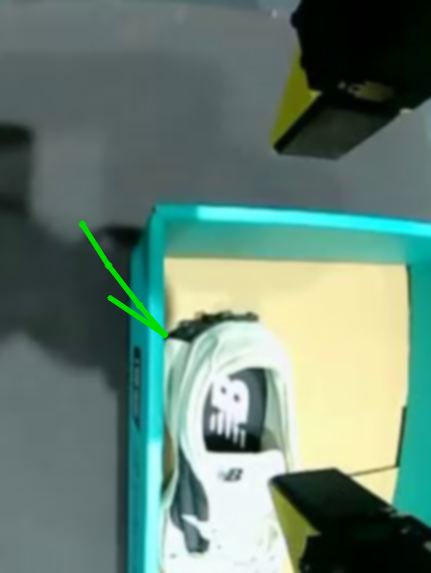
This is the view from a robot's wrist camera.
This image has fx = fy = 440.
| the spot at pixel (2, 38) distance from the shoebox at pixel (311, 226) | 0.357 metres |
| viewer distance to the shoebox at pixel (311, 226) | 0.270 metres |
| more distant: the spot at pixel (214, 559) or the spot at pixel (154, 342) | the spot at pixel (214, 559) |
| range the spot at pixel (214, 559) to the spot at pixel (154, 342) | 0.186 metres |
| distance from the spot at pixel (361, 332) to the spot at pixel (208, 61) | 0.309 metres |
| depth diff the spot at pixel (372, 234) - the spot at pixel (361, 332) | -0.122 metres |
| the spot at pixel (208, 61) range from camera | 0.410 metres |
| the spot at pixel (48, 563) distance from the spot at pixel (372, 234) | 0.392 metres |
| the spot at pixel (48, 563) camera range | 0.329 metres |
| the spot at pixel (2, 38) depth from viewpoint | 0.359 metres |
